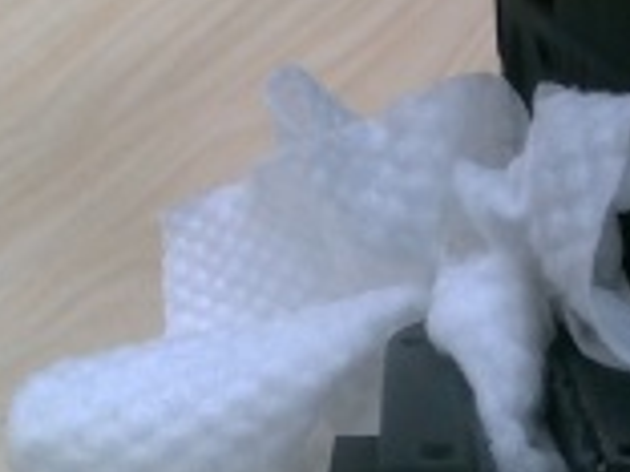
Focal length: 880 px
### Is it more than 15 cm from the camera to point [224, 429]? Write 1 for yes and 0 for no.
0

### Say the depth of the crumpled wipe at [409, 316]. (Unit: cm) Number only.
10.6

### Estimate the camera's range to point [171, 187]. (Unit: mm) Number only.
242

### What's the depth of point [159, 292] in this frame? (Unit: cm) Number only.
21.6

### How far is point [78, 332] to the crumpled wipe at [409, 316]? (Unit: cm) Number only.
11.5

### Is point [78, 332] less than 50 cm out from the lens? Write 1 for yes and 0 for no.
1

